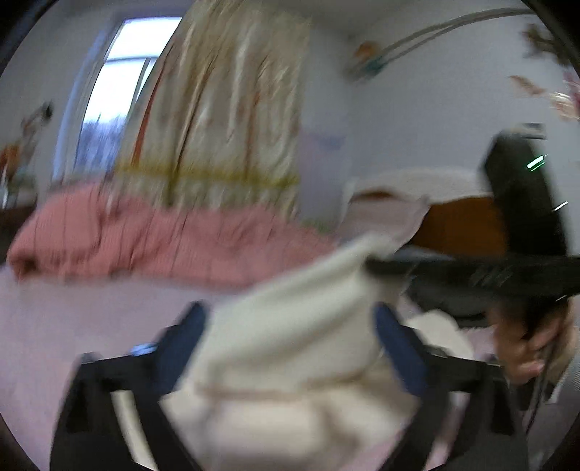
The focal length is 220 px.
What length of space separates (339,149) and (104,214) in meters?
1.622

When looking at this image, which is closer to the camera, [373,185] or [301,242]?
[301,242]

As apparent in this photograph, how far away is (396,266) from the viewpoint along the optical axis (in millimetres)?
147

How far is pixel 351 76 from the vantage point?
155.5cm

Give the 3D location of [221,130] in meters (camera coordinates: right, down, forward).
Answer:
(-0.379, -0.636, 1.123)

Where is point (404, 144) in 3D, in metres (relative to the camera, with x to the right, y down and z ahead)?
(0.760, -0.637, 1.214)

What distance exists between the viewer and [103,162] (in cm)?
103.9

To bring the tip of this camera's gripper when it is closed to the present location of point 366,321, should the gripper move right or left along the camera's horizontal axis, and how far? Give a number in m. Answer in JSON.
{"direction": "right", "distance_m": 0.065}

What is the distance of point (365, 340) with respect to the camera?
170 mm

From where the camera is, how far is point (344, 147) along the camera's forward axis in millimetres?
1651

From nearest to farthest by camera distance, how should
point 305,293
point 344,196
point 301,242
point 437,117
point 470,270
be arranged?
point 470,270, point 305,293, point 301,242, point 437,117, point 344,196

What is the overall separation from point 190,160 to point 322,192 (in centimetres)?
96.5

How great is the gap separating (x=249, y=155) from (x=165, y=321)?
3.776 feet

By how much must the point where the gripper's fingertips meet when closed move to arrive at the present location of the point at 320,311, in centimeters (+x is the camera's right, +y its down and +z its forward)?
(2.5, 1.9, 3.6)

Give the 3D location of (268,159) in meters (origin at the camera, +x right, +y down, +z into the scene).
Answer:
(-0.125, -0.518, 1.323)

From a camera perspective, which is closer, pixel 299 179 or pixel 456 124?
pixel 456 124

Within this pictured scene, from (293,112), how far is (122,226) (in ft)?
4.244

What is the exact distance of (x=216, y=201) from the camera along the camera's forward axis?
3.936ft

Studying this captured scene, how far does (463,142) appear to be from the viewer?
2.735 feet

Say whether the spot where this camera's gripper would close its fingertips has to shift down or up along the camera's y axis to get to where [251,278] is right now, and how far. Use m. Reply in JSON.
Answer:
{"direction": "down", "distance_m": 0.068}

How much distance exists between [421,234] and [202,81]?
1598 mm

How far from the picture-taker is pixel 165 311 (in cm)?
43.3

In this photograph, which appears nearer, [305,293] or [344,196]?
[305,293]

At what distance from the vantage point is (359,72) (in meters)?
1.454

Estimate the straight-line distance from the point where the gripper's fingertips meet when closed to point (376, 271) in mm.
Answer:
77

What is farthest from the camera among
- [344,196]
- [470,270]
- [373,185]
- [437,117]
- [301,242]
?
[344,196]

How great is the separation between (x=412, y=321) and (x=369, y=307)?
297 mm
